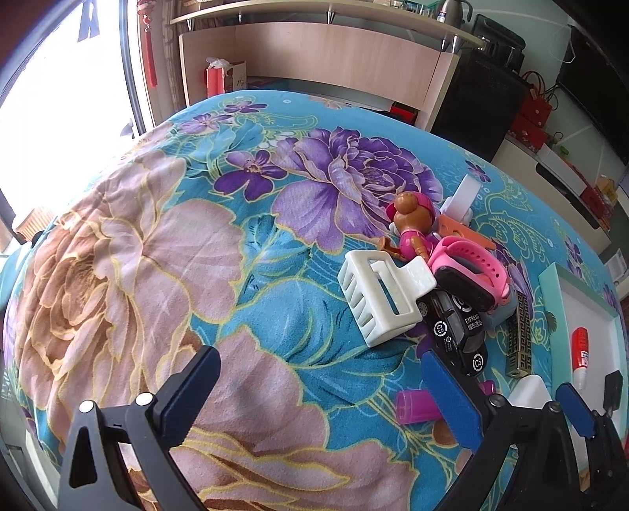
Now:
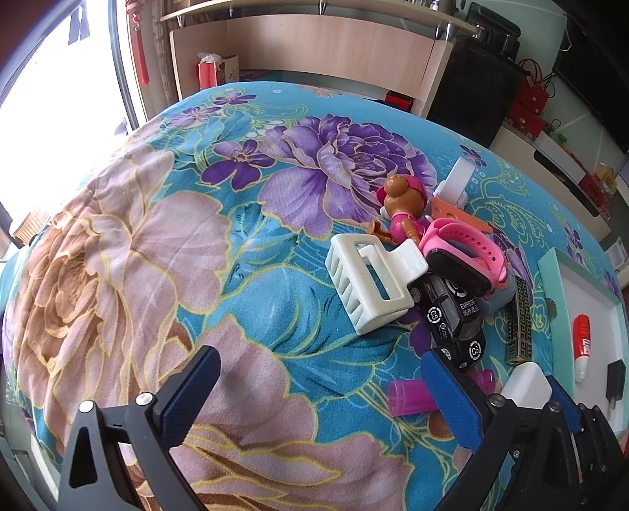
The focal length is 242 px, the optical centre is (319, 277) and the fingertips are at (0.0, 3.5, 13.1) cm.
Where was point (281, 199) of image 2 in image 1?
[293, 211]
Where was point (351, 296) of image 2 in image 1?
[363, 310]
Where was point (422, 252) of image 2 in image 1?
[431, 269]
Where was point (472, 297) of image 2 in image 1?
[476, 312]
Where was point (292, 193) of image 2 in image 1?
[304, 206]
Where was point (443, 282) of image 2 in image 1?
[449, 298]
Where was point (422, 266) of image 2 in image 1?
[431, 283]
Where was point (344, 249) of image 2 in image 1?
[358, 265]
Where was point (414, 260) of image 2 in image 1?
[423, 276]
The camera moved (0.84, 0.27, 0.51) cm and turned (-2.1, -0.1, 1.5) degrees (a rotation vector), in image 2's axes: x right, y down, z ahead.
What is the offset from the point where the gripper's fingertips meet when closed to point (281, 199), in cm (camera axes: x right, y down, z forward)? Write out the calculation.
In image 1: (293, 211)
Lens distortion: too large to triangulate
Depth ≈ 18.2 cm
Right of the camera ≈ -3.0 cm
Down from the camera ≈ -6.2 cm
Offset = (right, down, depth) - fingertips = (-3.0, -6.2, 18.2) - (0.0, 3.5, 13.1) = (-3.0, -9.7, 5.1) cm
Would closing now pinch that exact spot? no
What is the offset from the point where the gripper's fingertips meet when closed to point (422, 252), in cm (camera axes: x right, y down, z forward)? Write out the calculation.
In image 1: (431, 269)
Lens distortion: small
Without the rotation = (431, 269) rotated by (2.1, 0.1, -1.5) degrees = (431, 257)
Shift in x = 431 - 422 = 9 px, too small to triangulate
Depth ≈ 13.0 cm
Right of the camera ≈ 6.0 cm
Down from the camera ≈ -1.5 cm
Offset = (right, down, depth) - fingertips = (6.0, -1.5, 13.0) - (0.0, 3.5, 13.1) = (6.0, -5.0, -0.1) cm
Would closing now pinch that exact spot? no
